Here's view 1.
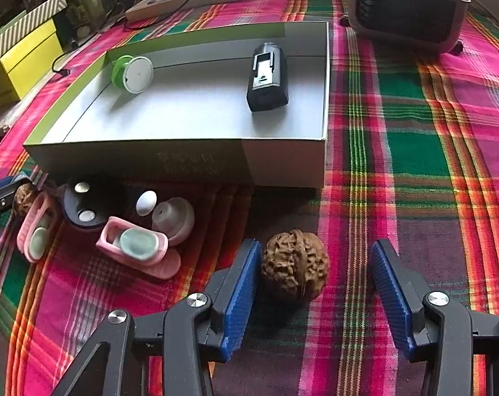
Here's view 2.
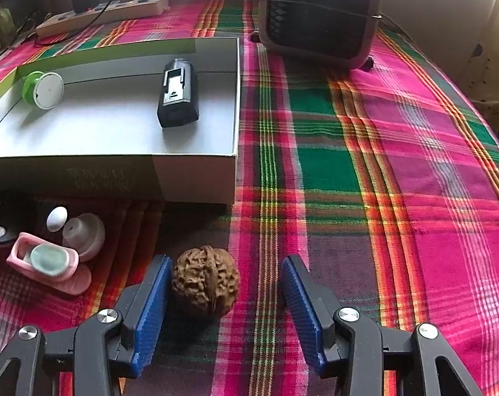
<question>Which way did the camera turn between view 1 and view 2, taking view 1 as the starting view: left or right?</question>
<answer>Right.</answer>
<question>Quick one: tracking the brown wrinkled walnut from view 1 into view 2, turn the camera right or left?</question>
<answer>Left.</answer>
